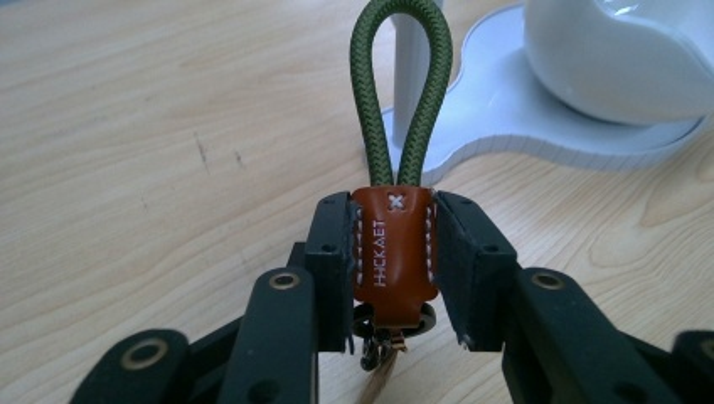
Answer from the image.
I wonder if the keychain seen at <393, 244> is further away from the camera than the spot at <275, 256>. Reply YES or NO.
NO
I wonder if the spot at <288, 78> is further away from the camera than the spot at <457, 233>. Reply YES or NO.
YES
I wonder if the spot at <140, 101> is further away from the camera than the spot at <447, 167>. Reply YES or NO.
YES
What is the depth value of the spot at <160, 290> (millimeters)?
~194 millimeters
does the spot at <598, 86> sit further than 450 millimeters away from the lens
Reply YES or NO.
NO
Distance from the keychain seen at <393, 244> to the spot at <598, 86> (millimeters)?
~174 millimeters
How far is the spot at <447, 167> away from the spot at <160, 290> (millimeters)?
~178 millimeters
